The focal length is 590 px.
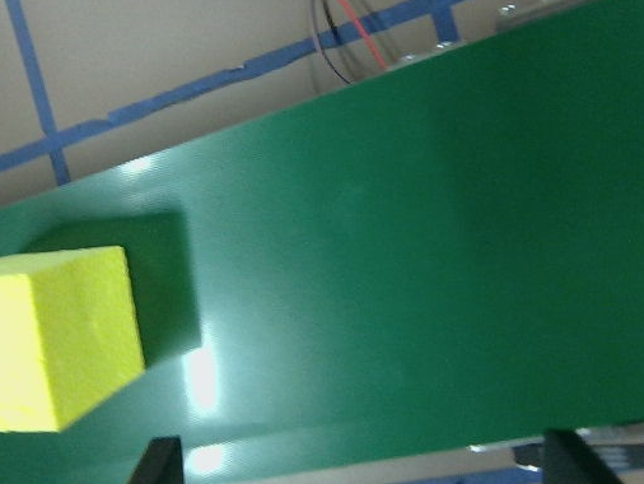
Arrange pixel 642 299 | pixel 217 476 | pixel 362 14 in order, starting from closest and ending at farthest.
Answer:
pixel 642 299
pixel 217 476
pixel 362 14

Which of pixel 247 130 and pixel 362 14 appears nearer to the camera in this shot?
pixel 247 130

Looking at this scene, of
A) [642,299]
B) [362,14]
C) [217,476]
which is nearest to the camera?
[642,299]

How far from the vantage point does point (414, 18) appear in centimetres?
28.8

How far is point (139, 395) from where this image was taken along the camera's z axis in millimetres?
273

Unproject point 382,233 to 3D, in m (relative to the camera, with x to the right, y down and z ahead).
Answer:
(0.024, -0.003, 0.235)

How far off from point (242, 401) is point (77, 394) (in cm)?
6.8

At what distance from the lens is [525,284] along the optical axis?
0.223 metres

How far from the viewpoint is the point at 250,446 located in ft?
0.849

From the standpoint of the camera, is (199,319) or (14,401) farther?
(199,319)

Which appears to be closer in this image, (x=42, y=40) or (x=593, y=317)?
(x=593, y=317)

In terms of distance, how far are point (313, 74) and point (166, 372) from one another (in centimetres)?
16.5

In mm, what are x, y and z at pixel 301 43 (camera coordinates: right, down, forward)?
(-11, -103, 304)

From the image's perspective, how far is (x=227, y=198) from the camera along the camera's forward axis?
25.1cm

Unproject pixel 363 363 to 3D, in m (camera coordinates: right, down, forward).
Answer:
(0.017, 0.050, 0.242)

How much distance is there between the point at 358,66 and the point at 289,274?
0.389ft

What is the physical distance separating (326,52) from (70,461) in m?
0.239

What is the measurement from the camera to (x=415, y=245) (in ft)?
0.761

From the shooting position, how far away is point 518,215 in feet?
0.725

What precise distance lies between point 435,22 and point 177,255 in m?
0.166

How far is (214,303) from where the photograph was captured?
0.258m

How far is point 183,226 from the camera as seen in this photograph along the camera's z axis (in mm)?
258

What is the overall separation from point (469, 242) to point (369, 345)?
58 mm
